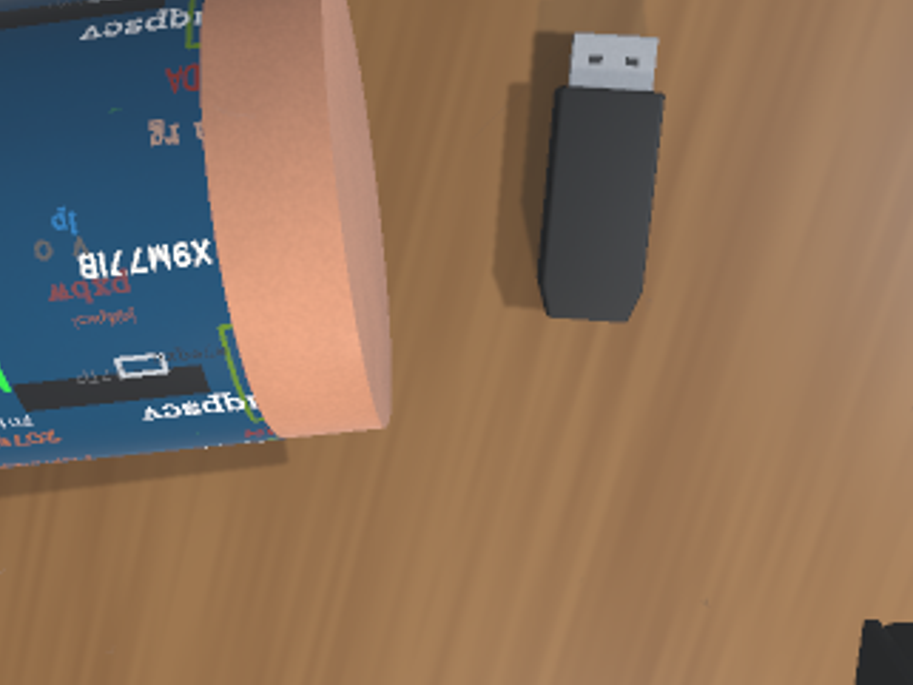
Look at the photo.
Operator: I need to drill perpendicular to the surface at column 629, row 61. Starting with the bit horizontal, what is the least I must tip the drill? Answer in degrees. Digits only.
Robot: 90
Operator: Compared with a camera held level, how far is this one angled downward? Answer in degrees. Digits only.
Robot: 78
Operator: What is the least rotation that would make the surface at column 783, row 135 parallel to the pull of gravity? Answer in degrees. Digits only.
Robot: 90
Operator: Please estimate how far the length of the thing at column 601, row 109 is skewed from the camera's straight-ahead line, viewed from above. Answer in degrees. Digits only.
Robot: 8
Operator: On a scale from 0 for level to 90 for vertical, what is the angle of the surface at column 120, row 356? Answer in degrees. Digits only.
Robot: 25
